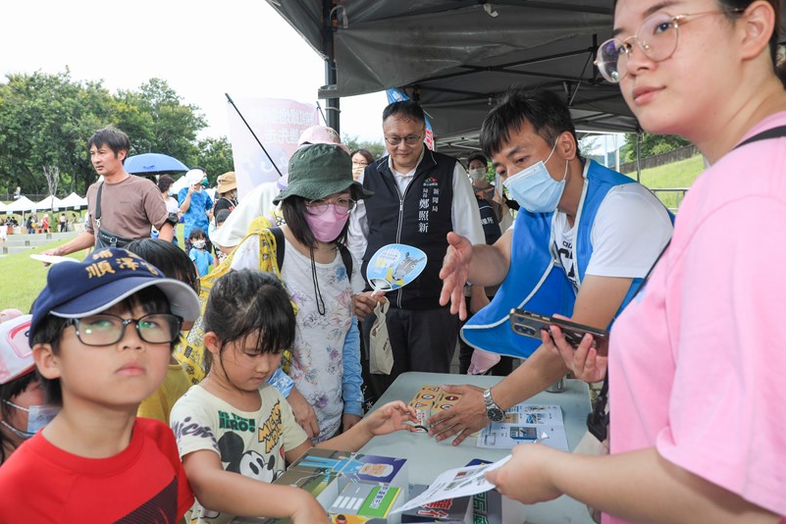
How far does the round eyeglasses at [647, 42] extend at its longest? Use cm. -> 17.2 cm end to end.
Is the breadth of the woman wearing bucket hat at [319, 280] smaller than 50 cm? (yes/no) -> yes
distance from camera to the navy baseball cap at [106, 286]? Use cm. -> Close to 91.3 cm.
Give an estimate of the overall length of the black smartphone at [544, 323]. Use cm. -> About 17.0 cm.
